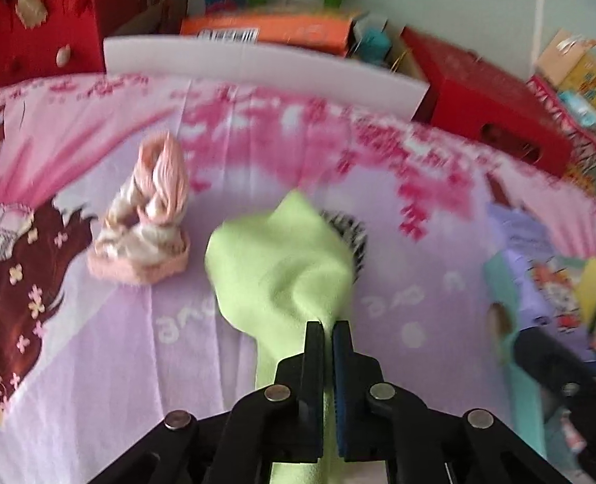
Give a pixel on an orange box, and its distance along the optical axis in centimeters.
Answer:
[267, 28], 32.3 centimeters

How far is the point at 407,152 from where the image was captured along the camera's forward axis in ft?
0.983

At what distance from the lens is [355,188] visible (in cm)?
25.4

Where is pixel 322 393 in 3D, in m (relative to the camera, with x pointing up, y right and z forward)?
(-0.042, 0.006, 0.080)

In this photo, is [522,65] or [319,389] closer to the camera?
[319,389]

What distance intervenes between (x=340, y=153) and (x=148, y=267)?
0.191 m

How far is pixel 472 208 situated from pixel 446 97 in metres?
0.206

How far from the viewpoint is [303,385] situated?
0.273ft

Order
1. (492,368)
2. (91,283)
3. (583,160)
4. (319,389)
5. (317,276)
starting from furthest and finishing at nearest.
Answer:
(583,160) → (492,368) → (91,283) → (317,276) → (319,389)

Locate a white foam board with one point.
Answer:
[261,64]

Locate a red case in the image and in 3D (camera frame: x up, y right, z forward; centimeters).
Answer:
(483, 101), at (21.4, 27.3, 38.3)

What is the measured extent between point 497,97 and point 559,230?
0.233 m

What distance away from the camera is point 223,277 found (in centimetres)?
15.2

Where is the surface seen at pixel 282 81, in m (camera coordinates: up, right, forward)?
(0.184, -0.021, 0.334)

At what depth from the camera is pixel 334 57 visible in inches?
12.57

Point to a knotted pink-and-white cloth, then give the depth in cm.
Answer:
(147, 219), 16.2 cm

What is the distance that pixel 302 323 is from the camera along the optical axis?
13.1cm

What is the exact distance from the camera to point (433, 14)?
0.484 meters

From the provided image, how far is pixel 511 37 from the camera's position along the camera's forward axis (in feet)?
1.577

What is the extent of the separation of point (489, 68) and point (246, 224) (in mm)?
627

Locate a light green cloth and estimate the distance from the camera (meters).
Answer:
(288, 266), 0.141 meters

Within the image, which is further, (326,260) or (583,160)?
(583,160)
